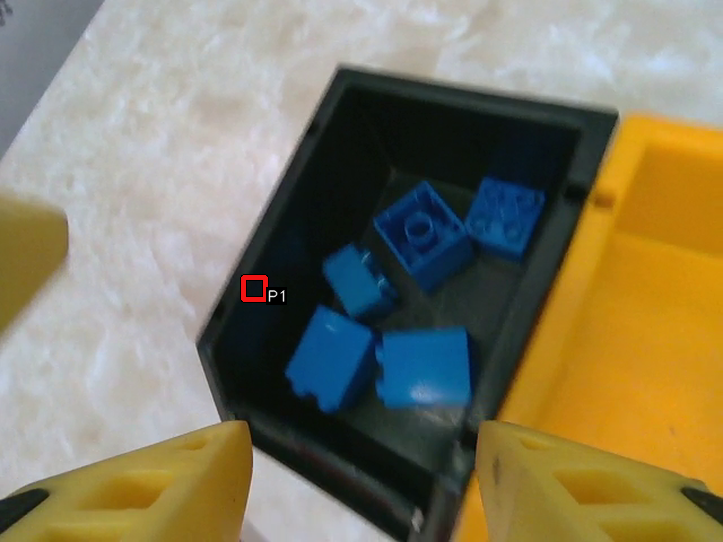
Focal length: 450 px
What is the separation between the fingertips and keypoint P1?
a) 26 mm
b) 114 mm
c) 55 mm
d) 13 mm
b
